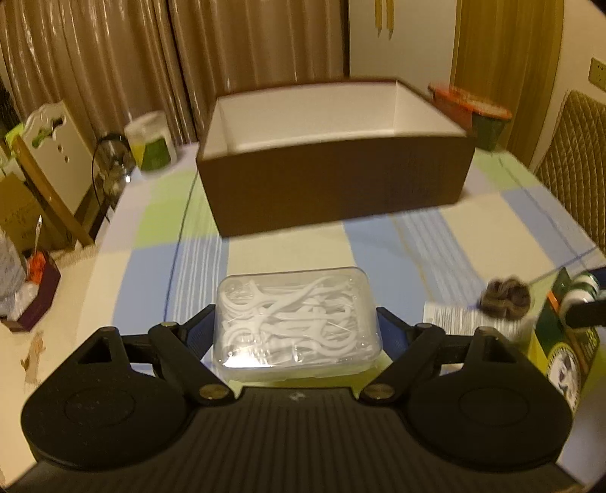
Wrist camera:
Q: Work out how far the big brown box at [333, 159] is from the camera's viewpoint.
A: 28.9 cm.
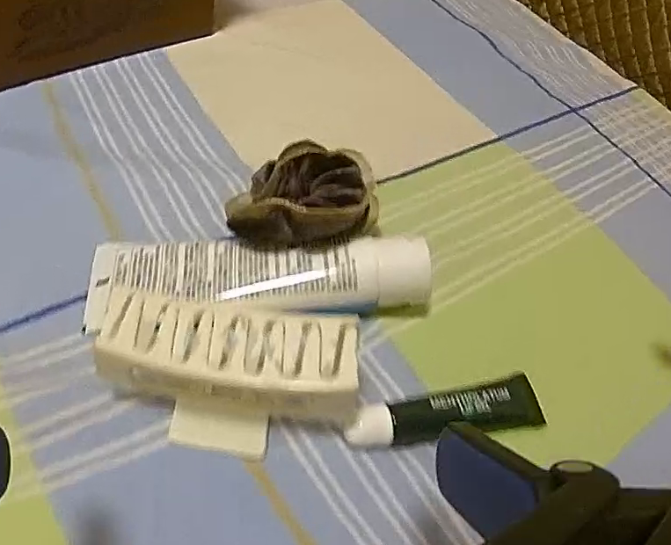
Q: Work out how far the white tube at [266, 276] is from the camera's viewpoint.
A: 25.4 cm.
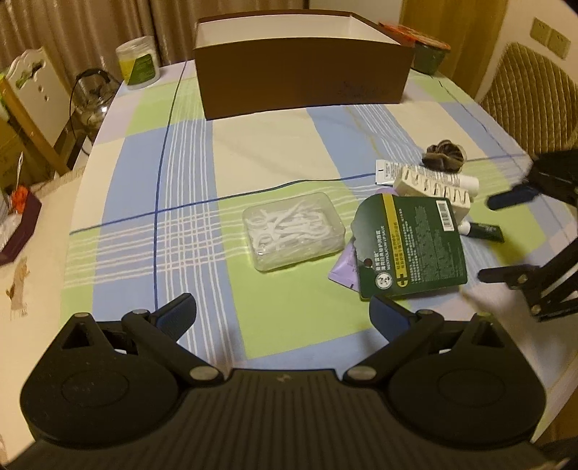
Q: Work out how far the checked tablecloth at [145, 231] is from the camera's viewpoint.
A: 26.3 cm.
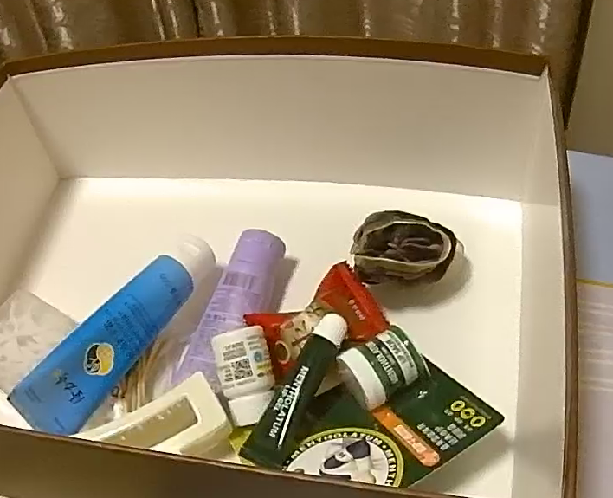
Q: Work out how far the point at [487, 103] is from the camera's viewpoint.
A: 35.2 cm.
